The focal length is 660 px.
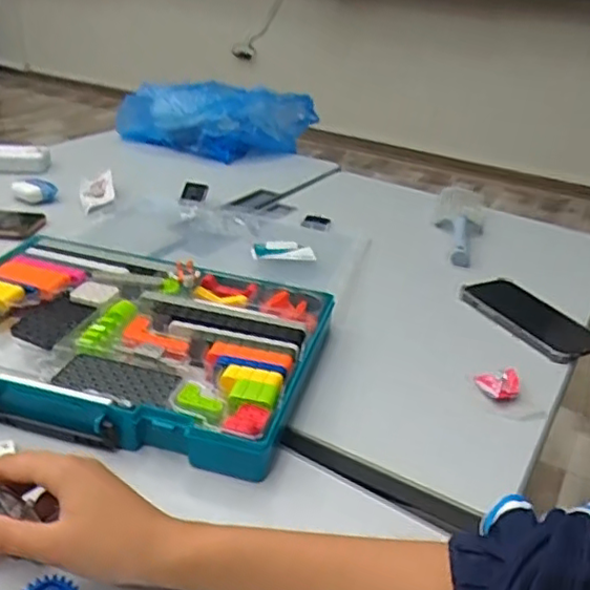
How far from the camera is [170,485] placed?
49.4 centimetres

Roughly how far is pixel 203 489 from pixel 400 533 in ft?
0.493

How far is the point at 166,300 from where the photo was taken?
2.147 feet

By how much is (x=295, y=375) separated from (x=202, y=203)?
442 mm

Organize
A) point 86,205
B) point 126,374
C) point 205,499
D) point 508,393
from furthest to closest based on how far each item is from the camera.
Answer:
point 86,205 → point 508,393 → point 126,374 → point 205,499

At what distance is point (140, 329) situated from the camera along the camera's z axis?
0.610m

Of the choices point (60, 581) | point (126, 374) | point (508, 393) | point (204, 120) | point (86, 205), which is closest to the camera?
point (60, 581)

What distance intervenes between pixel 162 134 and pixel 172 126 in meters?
0.057

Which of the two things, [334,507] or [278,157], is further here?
[278,157]

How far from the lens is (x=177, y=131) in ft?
3.950

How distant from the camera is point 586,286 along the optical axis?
1107 mm

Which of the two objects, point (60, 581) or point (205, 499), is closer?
point (60, 581)

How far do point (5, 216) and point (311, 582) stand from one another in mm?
700

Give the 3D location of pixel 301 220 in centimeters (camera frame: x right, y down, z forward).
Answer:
(1.0, -10.8, 96.5)

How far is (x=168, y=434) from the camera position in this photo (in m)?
0.503

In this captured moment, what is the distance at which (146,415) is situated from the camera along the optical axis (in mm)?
503

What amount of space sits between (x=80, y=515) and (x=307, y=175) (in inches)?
35.03

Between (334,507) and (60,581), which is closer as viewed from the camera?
(60,581)

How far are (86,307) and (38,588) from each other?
307mm

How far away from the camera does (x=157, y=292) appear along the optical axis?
0.664 metres

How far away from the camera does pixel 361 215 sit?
3.234 feet

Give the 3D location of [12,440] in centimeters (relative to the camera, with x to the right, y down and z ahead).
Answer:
(-22.0, 11.3, 51.1)

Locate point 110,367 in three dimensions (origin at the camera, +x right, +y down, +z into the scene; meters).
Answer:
(-0.156, 0.062, 0.557)
